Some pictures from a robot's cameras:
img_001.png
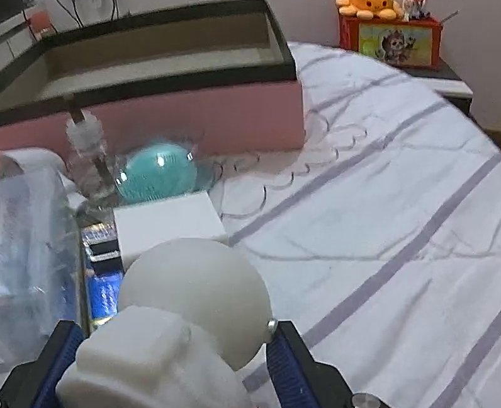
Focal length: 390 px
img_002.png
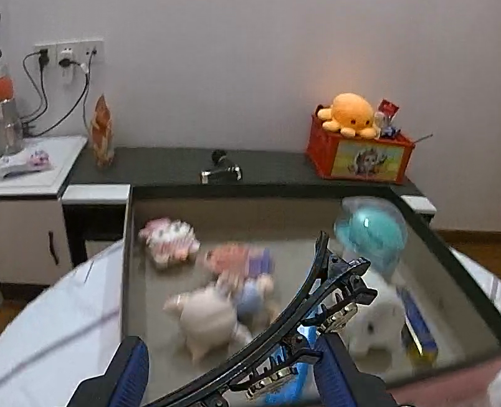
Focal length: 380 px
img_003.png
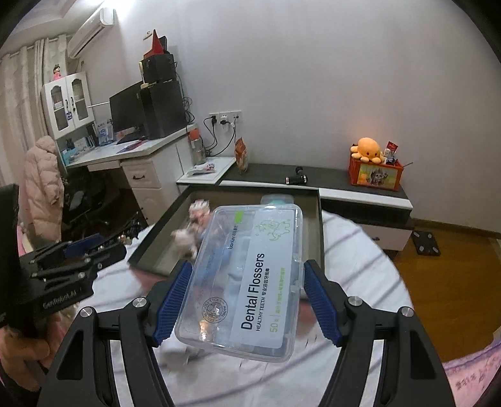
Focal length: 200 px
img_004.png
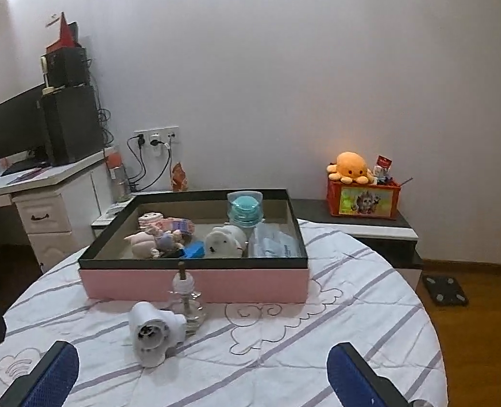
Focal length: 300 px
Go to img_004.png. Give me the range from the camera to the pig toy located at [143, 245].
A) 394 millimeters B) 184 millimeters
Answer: A
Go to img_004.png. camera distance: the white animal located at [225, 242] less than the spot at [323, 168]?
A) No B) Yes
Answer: B
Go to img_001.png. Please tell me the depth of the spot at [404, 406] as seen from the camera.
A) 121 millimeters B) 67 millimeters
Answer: A
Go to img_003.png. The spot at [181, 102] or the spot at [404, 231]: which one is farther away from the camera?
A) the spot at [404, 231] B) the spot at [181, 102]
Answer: B
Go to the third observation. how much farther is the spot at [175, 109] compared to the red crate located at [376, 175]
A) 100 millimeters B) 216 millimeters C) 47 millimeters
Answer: B
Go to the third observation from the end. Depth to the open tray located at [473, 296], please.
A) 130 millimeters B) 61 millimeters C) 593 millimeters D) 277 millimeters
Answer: D
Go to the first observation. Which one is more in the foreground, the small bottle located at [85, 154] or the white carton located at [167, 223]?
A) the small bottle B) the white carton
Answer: B
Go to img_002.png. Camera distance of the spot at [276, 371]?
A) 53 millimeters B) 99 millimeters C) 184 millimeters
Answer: B
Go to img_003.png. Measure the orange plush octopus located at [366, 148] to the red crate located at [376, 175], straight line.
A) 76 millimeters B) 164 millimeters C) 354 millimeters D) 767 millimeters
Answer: B
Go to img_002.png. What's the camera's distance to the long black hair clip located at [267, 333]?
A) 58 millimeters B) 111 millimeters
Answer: B
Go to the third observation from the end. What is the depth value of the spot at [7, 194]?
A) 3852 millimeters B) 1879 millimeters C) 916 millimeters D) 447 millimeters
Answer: C
